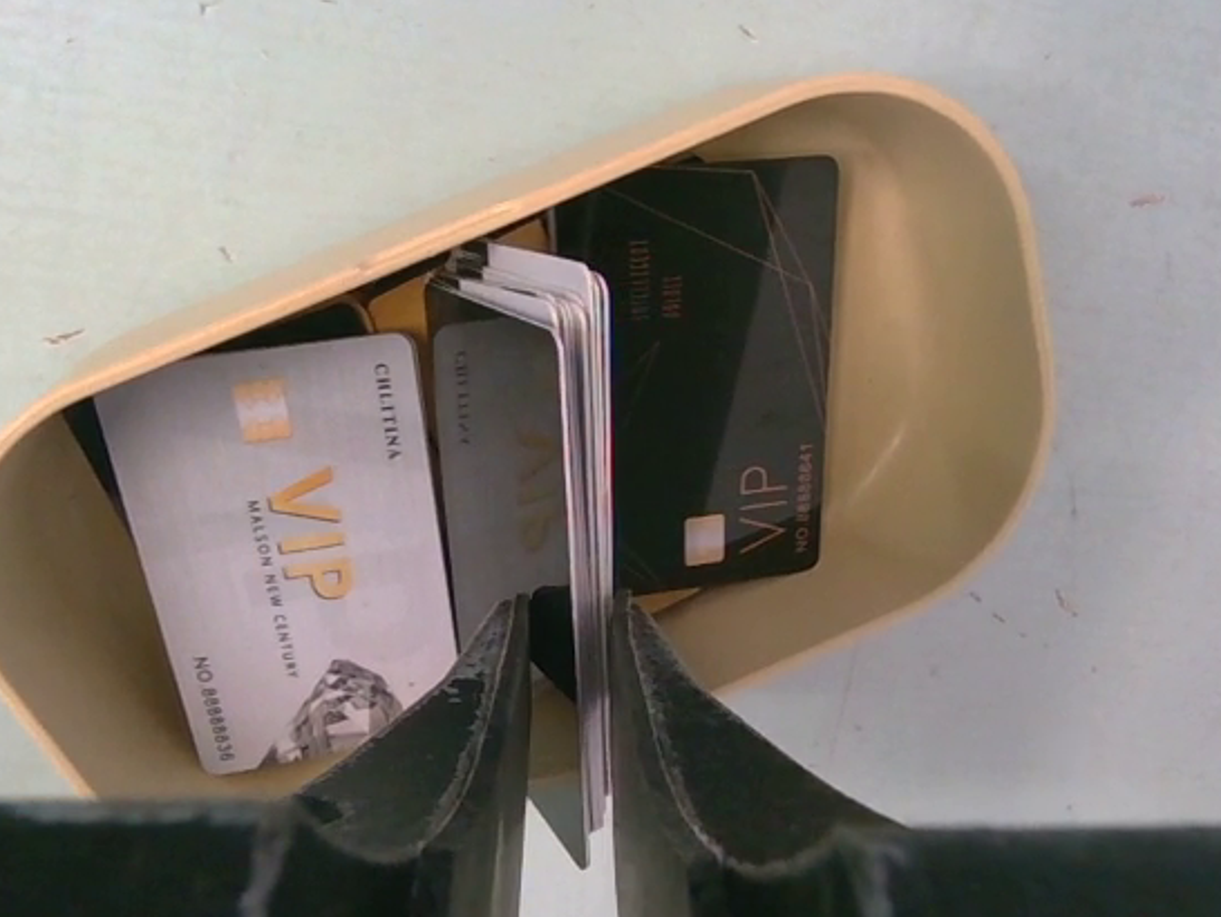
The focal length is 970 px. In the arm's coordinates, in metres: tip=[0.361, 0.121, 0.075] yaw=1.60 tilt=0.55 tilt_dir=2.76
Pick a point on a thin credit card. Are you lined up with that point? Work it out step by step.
Thin credit card: pixel (705, 235)
Going straight down, the gripper lands at: (499, 478)
Gap right in the picture ~ 0.036 m
Gap up in the picture ~ 0.051 m
Picture right, in the arm's axes = (cos(yaw), sin(yaw)) = (cos(1.60), sin(1.60)) = (-0.029, 1.000)
Picture up, in the arm's axes = (-sin(yaw), cos(yaw)) = (-1.000, -0.029)
Move = gap right * picture right + gap up * picture up = 0.036 * (-0.029, 1.000) + 0.051 * (-1.000, -0.029) = (-0.052, 0.035) m
New position = tip + move = (0.361, 0.121) + (-0.052, 0.035) = (0.309, 0.156) m
Distance to move = sqrt((-0.052)**2 + 0.035**2) = 0.063 m
Lined up (within 0.02 m)? 0.063 >= 0.02, so no
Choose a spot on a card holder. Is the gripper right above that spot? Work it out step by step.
Card holder: pixel (942, 341)
Going straight down, the gripper lands at: (499, 478)
Gap right in the picture ~ 0.090 m
Gap up in the picture ~ 0.029 m
Picture right, in the arm's axes = (cos(yaw), sin(yaw)) = (cos(1.60), sin(1.60)) = (-0.029, 1.000)
Picture up, in the arm's axes = (-sin(yaw), cos(yaw)) = (-1.000, -0.029)
Move = gap right * picture right + gap up * picture up = 0.090 * (-0.029, 1.000) + 0.029 * (-1.000, -0.029) = (-0.032, 0.089) m
New position = tip + move = (0.361, 0.121) + (-0.032, 0.089) = (0.329, 0.210) m
Distance to move = sqrt((-0.032)**2 + 0.089**2) = 0.095 m
Lined up (within 0.02 m)? 0.095 >= 0.02, so no
